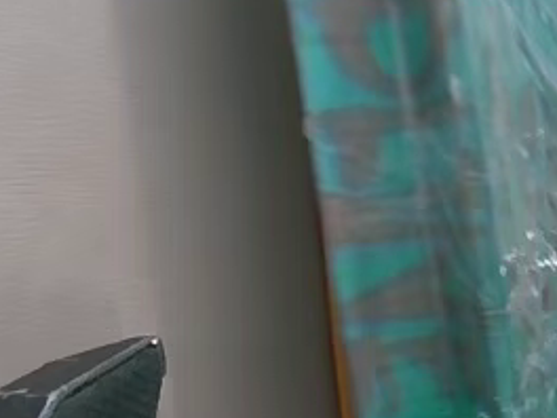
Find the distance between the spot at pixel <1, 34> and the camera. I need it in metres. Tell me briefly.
Estimated at 0.114 metres.

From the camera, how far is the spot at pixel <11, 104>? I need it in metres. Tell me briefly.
Roughly 0.112 metres from the viewpoint.

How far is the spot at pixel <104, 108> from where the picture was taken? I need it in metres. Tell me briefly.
Roughly 0.128 metres.

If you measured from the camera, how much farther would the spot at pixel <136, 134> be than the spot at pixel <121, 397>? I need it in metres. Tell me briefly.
0.043 metres more distance.

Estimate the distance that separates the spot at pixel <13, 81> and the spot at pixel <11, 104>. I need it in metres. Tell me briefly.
It comes to 0.003 metres.

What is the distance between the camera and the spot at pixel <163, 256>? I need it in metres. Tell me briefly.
The depth is 0.128 metres.

